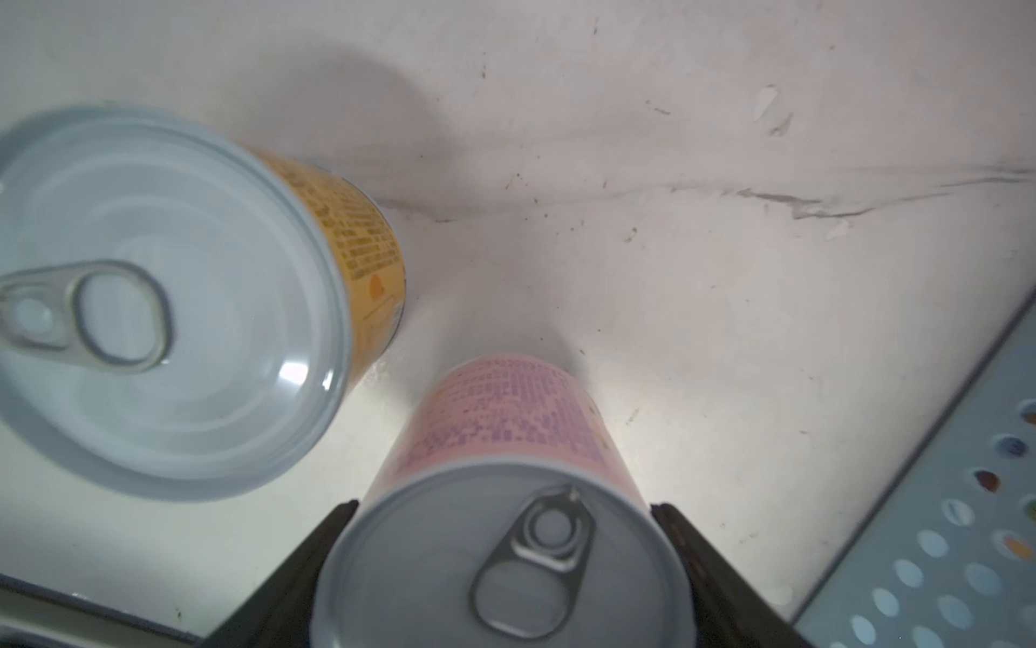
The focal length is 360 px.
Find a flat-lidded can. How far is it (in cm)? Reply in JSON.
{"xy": [203, 277], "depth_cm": 7.1}
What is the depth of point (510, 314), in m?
0.137
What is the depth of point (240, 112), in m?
0.117
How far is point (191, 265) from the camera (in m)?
0.071
